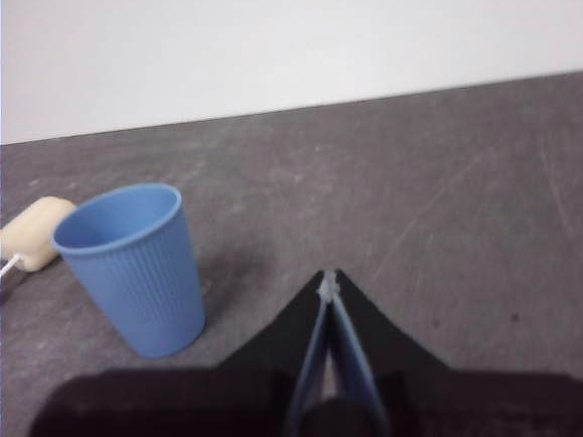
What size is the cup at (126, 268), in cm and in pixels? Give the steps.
Physical size ~ 11.8 cm
Edges: (111, 192), (145, 356)
Apparent size = sqrt((145 - 111)**2 + (356 - 192)**2) = 167 px
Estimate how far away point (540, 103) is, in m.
0.616
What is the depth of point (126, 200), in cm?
32.8
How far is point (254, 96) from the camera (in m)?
0.769
